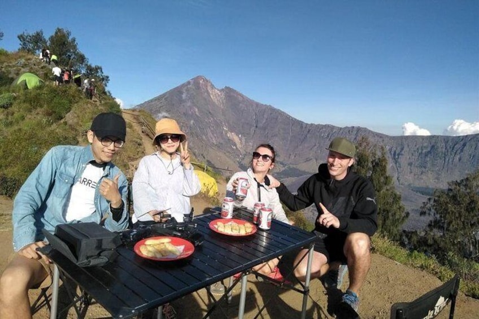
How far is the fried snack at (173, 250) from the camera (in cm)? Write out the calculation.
Edge pixels: (164, 249), (182, 249)
Actual size: about 12.8 cm
Apparent size = 182 - 164 = 18 px
Focal length: about 310 px
Distance from the camera = focal length * actual size / apparent size = 310 * 12.8 / 18 = 220.4 cm
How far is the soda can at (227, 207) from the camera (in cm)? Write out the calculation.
Edge pixels: (229, 197), (226, 218)
Actual size: about 23.0 cm
Apparent size = sqrt((229 - 226)^2 + (218 - 197)^2) = 21 px
Distance from the camera = focal length * actual size / apparent size = 310 * 23.0 / 21 = 339.5 cm
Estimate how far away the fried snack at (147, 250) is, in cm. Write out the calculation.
Edge pixels: (139, 249), (154, 254)
Actual size: about 11.3 cm
Apparent size = sqrt((154 - 139)^2 + (254 - 249)^2) = 16 px
Distance from the camera = focal length * actual size / apparent size = 310 * 11.3 / 16 = 218.9 cm
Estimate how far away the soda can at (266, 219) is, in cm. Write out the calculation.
Edge pixels: (266, 206), (263, 230)
Actual size: about 23.5 cm
Apparent size = sqrt((266 - 263)^2 + (230 - 206)^2) = 24 px
Distance from the camera = focal length * actual size / apparent size = 310 * 23.5 / 24 = 303.5 cm
